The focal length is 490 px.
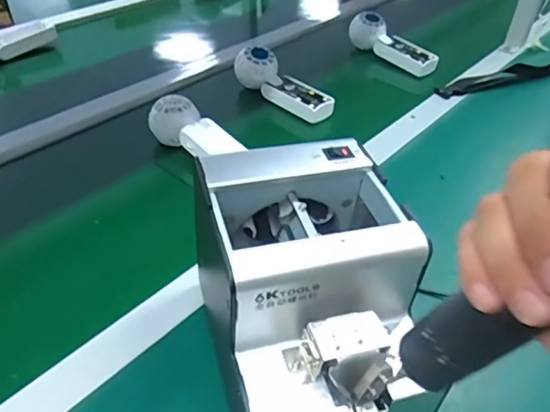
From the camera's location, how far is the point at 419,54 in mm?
814

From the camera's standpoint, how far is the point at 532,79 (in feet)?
2.654

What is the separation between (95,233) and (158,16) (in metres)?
0.716

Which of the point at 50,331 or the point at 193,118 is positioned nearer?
the point at 50,331

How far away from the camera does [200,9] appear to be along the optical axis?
106.4cm

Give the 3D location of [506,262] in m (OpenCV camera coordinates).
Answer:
(0.087, 0.021, 0.186)

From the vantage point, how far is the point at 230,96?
749mm

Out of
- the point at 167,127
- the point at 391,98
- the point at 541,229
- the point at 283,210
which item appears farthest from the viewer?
the point at 391,98

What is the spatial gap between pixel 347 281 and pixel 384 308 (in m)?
0.048

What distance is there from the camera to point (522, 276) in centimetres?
18.0

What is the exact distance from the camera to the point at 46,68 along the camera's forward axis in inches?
33.05

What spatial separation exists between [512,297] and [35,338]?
36.8cm

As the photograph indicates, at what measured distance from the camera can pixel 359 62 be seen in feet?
2.888

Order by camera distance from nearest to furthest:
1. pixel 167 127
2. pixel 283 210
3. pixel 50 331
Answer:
pixel 283 210 < pixel 50 331 < pixel 167 127

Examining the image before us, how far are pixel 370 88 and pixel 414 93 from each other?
0.307 ft

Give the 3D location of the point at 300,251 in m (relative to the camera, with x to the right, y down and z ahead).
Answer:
(0.015, 0.026, 0.286)

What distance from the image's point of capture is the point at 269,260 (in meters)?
0.279

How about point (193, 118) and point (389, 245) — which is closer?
point (389, 245)

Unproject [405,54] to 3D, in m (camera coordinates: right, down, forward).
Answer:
(0.216, -0.251, 0.818)

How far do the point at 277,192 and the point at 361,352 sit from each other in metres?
0.124

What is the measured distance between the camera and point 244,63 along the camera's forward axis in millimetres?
714

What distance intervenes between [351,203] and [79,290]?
0.255m

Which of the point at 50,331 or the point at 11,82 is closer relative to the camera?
the point at 50,331
